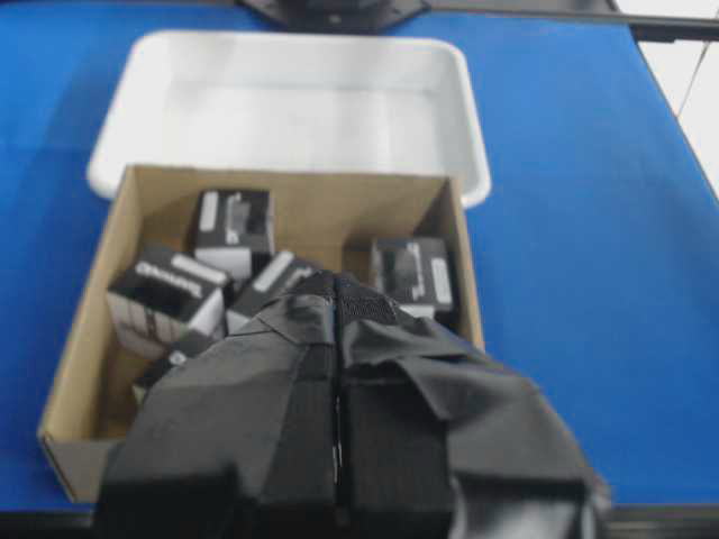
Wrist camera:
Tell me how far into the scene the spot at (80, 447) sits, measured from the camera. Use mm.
Somewhere near 321 mm.
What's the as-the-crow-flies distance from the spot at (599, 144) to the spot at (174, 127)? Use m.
That's roughly 0.338 m.
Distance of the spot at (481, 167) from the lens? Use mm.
Maybe 499 mm.
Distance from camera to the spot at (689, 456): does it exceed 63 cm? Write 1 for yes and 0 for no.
0
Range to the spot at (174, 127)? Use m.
Maybe 0.564 m.
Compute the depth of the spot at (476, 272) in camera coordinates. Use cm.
Its depth is about 47.2 cm.
